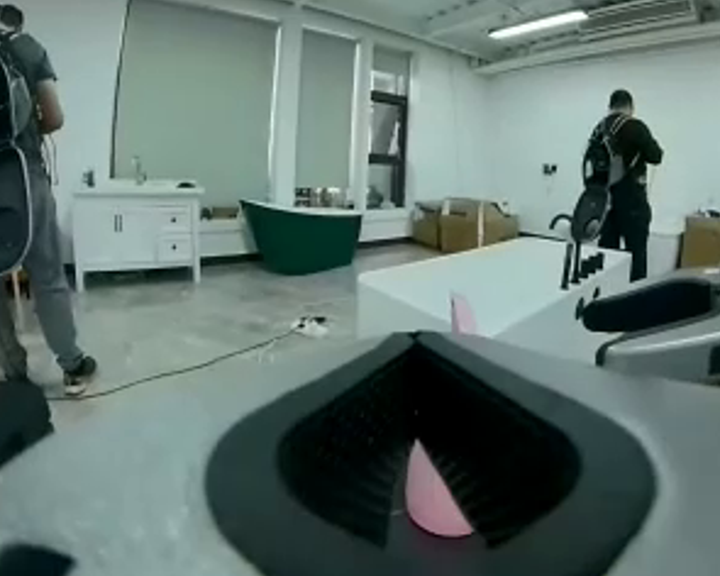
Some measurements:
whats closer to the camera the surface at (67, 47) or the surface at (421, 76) The surface at (67, 47).
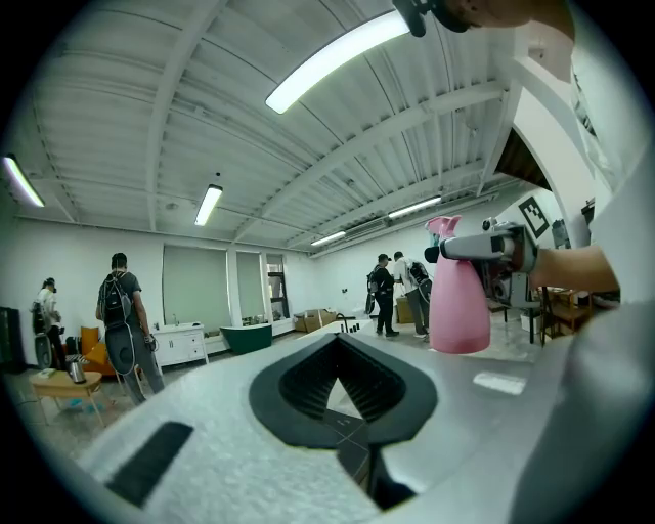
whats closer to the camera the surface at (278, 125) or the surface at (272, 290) The surface at (278, 125).
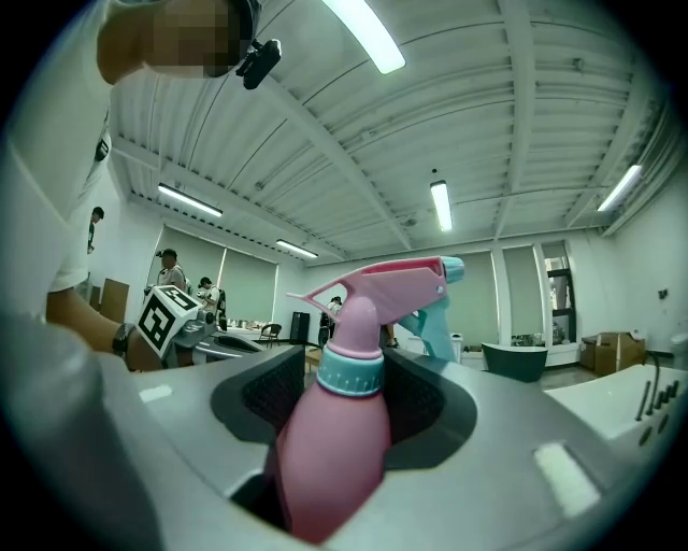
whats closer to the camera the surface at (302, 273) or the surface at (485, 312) The surface at (485, 312).
